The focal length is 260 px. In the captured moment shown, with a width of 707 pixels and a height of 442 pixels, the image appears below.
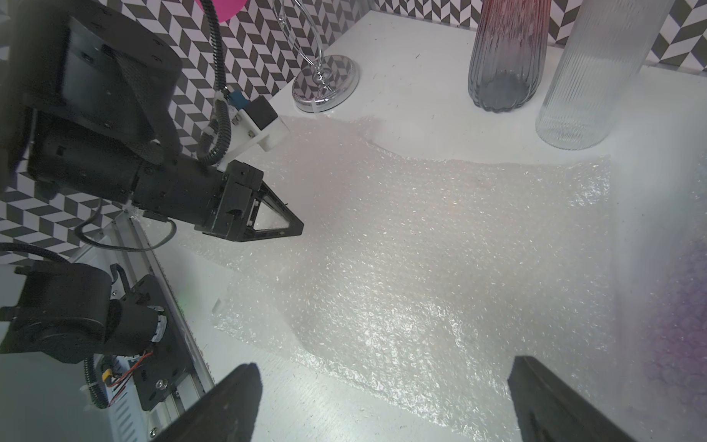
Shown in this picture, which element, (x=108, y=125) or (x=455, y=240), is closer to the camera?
(x=108, y=125)

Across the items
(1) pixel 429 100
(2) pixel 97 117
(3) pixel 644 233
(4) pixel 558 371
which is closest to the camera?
(2) pixel 97 117

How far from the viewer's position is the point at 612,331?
232mm

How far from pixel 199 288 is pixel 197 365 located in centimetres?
10.1

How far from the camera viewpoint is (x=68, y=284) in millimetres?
283

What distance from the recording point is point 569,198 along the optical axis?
0.300 meters

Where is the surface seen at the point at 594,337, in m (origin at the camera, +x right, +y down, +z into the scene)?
(0.227, 0.102, 0.233)

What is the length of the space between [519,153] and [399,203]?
175 mm

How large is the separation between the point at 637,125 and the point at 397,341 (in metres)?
0.399

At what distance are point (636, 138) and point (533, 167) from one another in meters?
0.123

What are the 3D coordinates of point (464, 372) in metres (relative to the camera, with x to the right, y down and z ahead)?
(0.110, 0.140, 0.249)

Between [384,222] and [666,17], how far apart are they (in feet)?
1.009

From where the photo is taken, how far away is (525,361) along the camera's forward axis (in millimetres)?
85

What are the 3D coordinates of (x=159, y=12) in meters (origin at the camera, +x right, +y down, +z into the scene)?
(-0.325, -0.325, 0.449)

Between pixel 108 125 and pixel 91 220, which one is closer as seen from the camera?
pixel 108 125

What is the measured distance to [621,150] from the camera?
311mm

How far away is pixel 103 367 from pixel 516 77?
0.666m

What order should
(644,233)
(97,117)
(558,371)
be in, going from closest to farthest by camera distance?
(97,117) < (558,371) < (644,233)

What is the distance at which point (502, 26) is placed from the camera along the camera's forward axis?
312 millimetres

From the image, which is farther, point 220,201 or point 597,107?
point 597,107

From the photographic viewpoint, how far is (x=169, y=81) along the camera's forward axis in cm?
19.0

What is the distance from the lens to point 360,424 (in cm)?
25.3

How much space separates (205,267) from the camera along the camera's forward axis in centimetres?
40.4
